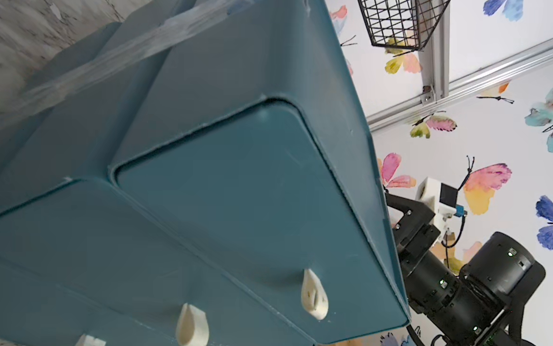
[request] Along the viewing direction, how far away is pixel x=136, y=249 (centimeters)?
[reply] roughly 15.2 cm
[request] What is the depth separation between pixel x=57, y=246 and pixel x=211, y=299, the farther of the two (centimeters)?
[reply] roughly 3.0 cm
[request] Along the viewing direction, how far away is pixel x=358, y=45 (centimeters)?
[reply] roughly 61.9 cm
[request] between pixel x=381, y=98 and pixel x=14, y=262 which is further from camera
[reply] pixel x=381, y=98
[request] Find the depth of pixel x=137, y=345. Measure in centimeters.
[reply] roughly 22.6 cm
